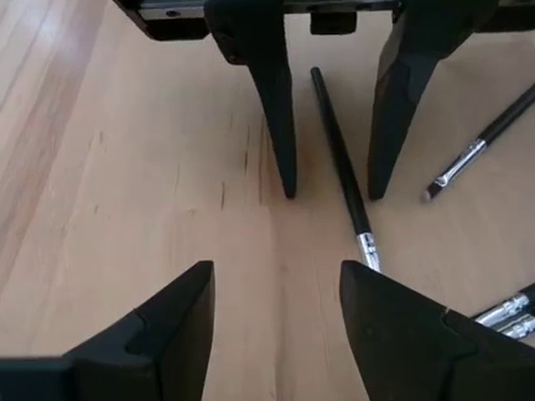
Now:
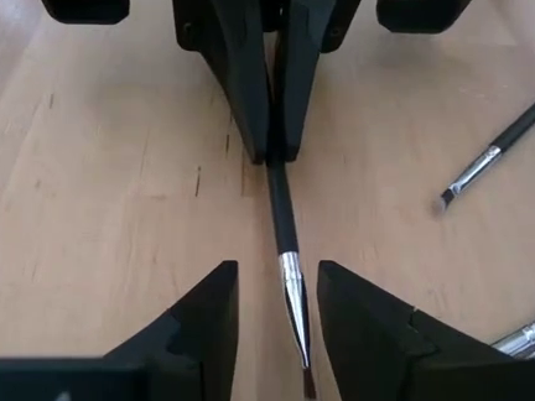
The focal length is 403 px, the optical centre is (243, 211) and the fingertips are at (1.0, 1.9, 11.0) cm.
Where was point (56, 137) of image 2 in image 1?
[107, 168]
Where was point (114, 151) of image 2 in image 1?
[154, 177]
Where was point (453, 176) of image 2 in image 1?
[442, 169]
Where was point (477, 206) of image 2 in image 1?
[466, 195]
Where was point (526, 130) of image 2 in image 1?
[512, 122]
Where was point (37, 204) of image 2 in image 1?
[97, 224]
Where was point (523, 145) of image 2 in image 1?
[509, 136]
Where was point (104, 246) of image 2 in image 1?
[152, 255]
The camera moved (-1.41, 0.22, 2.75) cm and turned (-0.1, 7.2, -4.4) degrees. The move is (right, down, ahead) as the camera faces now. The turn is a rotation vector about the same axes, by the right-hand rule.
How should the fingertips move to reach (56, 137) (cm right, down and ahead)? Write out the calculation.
Same point in image 1: (107, 168)
Lens distortion: small
With the camera's turn undone = (107, 168) rotated by (0.1, -7.2, 4.4) degrees = (52, 152)
Disparity in y = 152 - 137 = 15 px
Pixels from centre = 152 - 211 = -59 px
Depth = (focal length * move down - pixels from centre * move ahead) / disparity = (403 * 0.22 - (-59) * 2.75) / 15 = (88.66 - (-162.25)) / 15 = 250.91 / 15 = 16.7 cm
Right of the camera = (x - centre x) * depth / focal length = (56 - 243) * 16.7 / 403 = -7.7 cm
Down from the camera = (y - centre y) * depth / focal length = (137 - 211) * 16.7 / 403 = -3.1 cm
Offset = (right, down, depth) - fingertips = (-7.7, -3.1, 16.7) - (1.0, 1.9, 11.0) = (-8.7, -5.0, 5.7) cm
Between the fingers? no
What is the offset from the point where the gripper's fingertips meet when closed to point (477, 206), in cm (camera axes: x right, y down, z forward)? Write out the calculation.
Same point in image 1: (466, 195)
Lens distortion: small
With the camera's turn undone = (466, 195) rotated by (0.1, -7.2, 4.4) degrees = (404, 210)
Disparity in x = 404 - 477 = -73 px
Pixels from centre = 404 - 243 = 161 px
Depth = (focal length * move right - pixels from centre * move ahead) / disparity = (403 * (-1.41) - 161 * 2.75) / (-73) = (-568.23 - 442.75) / (-73) = -1010.98 / (-73) = 13.8 cm
Right of the camera = (x - centre x) * depth / focal length = (477 - 243) * 13.8 / 403 = 8.0 cm
Down from the camera = (y - centre y) * depth / focal length = (206 - 211) * 13.8 / 403 = -0.2 cm
Offset = (right, down, depth) - fingertips = (8.0, -0.2, 13.8) - (1.0, 1.9, 11.0) = (7.0, -2.1, 2.8) cm
Between the fingers? no
